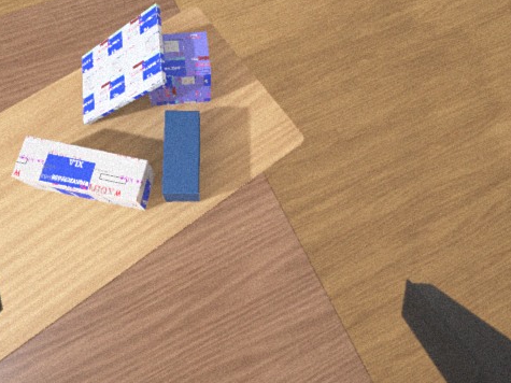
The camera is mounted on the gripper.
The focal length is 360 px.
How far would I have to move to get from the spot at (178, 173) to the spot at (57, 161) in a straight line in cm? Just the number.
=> 12
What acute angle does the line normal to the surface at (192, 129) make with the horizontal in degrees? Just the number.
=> 90
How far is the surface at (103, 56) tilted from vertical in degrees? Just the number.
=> 50
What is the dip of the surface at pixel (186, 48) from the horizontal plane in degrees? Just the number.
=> 0
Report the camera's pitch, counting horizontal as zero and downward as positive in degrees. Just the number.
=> 75
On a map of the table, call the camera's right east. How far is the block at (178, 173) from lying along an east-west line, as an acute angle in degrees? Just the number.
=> 88
